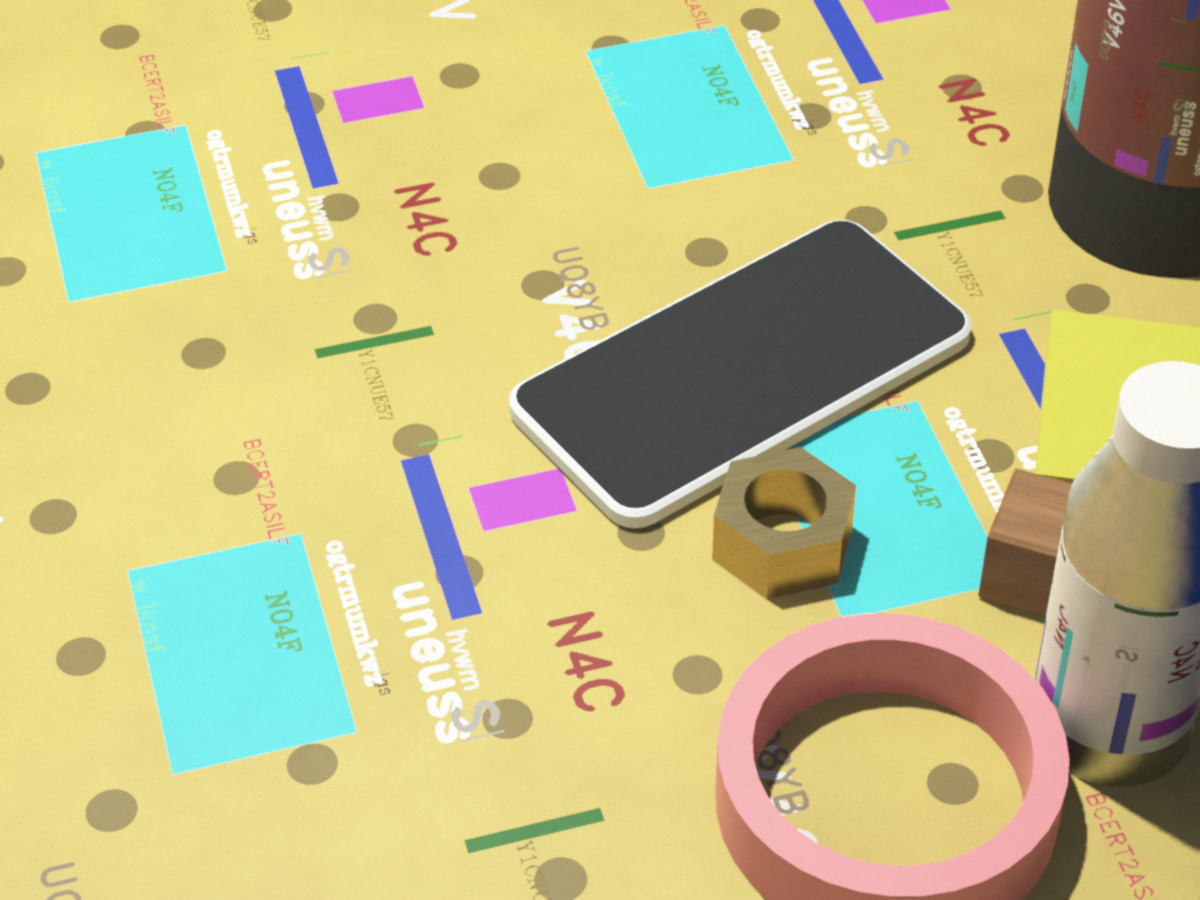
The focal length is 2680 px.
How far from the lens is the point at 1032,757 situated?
725mm

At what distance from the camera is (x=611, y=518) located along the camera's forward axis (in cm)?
81.2

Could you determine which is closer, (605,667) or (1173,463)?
(1173,463)

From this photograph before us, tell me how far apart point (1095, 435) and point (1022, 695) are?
0.120m

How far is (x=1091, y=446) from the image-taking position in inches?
32.40

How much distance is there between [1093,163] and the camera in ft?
2.854

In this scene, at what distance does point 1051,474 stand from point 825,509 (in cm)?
7.3

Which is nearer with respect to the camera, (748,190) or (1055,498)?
(1055,498)

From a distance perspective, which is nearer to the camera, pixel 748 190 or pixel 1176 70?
pixel 1176 70

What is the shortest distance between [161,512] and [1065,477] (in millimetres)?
276

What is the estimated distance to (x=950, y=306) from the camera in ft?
2.840

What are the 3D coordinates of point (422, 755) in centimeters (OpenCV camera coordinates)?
(-5.0, 8.6, 75.4)

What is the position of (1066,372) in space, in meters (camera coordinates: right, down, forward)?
(0.147, -0.024, 0.845)

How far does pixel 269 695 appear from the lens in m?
0.769

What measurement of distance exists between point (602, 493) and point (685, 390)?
0.165 feet

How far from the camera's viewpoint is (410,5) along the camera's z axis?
98.8 centimetres

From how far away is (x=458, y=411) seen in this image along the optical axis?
84.6cm
